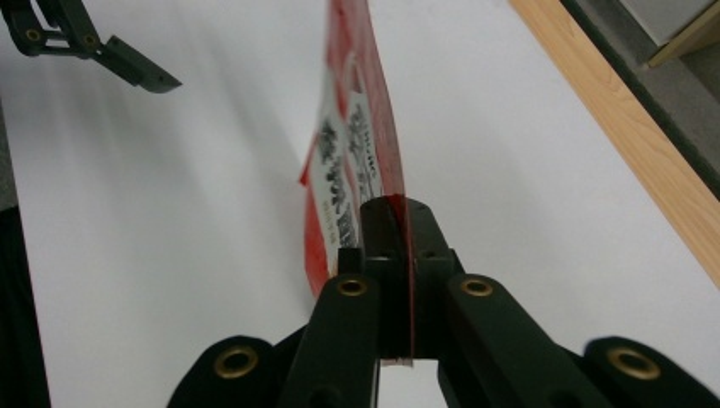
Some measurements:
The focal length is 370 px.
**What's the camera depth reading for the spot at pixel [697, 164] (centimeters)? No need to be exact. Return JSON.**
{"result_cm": 114}

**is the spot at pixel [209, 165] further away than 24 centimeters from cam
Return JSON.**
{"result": true}

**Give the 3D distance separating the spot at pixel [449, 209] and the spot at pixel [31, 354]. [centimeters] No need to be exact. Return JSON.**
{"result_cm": 33}

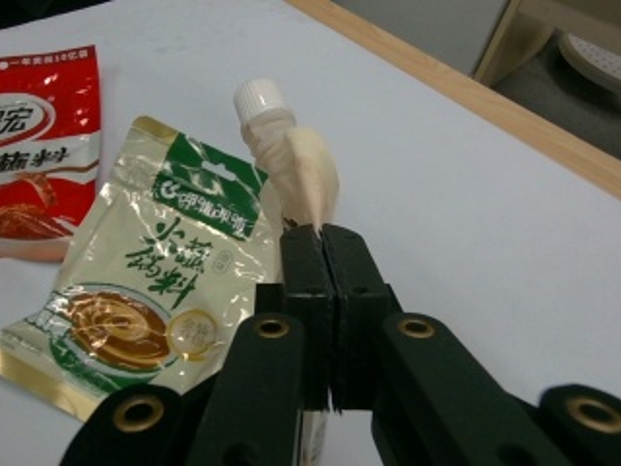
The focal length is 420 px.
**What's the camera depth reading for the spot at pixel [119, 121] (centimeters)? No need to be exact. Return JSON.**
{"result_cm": 35}

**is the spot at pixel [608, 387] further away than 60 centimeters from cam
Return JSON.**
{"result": false}

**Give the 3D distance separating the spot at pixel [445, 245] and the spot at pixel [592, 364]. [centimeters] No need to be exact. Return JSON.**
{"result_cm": 11}

